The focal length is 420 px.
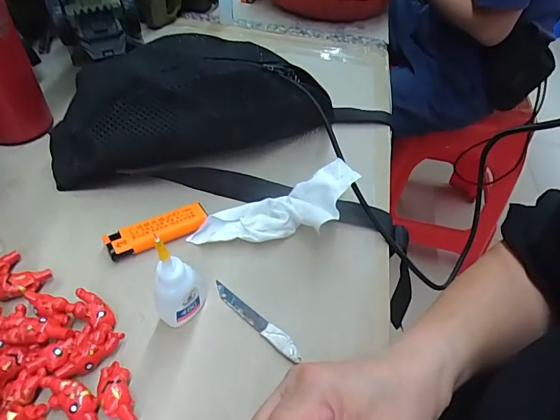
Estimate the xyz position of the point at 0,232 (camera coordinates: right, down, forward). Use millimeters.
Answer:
(-223, 18, 332)

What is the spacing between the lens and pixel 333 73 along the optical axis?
1.954 ft

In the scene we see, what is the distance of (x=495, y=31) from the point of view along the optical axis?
767 mm

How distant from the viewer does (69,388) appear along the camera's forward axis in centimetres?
24.5

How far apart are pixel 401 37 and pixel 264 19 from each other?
1.015 feet

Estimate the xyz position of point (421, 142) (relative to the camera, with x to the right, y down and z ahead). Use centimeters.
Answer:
(33.6, -16.1, 99.2)

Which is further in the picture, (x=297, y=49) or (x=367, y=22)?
(x=367, y=22)

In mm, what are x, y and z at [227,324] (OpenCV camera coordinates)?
(-37, 81, 296)

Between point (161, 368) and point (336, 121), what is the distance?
31.2 cm

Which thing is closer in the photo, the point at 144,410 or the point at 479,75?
the point at 144,410

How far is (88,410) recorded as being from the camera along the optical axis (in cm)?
24.3

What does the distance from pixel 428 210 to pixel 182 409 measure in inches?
50.39

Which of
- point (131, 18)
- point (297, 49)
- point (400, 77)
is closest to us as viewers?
point (131, 18)

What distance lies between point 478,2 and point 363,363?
2.407ft

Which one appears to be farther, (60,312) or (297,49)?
(297,49)

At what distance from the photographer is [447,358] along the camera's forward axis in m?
0.249

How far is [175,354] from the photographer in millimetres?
281

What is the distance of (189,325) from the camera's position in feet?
0.961

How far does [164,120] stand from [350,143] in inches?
8.28

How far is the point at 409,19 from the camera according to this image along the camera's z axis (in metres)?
0.818

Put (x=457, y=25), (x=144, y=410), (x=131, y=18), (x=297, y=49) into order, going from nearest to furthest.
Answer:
(x=144, y=410) → (x=131, y=18) → (x=297, y=49) → (x=457, y=25)

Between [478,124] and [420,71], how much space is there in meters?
0.207

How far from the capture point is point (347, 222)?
0.368 meters
